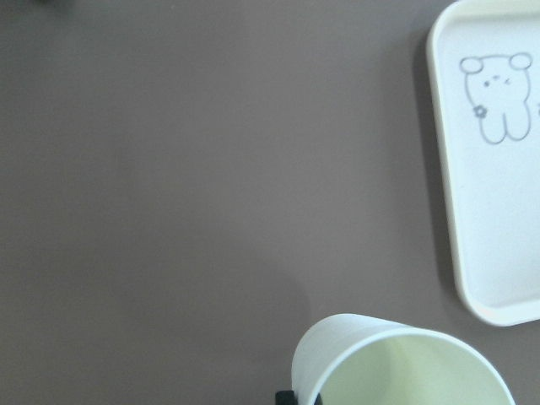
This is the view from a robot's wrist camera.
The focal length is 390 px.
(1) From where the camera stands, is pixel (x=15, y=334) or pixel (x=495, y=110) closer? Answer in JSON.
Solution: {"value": "pixel (x=15, y=334)"}
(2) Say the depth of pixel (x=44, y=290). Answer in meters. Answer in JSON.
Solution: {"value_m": 0.230}
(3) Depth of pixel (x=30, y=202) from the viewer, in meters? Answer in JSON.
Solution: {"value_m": 0.231}
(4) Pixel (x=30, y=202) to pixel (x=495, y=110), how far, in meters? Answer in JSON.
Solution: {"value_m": 0.319}
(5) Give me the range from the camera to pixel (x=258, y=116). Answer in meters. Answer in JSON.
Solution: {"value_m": 0.256}
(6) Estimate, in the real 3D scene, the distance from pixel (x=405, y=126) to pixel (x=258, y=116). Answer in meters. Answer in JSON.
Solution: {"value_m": 0.103}
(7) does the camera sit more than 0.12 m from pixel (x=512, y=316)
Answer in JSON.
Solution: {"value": true}
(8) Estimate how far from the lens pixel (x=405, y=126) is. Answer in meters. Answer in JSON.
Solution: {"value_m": 0.274}
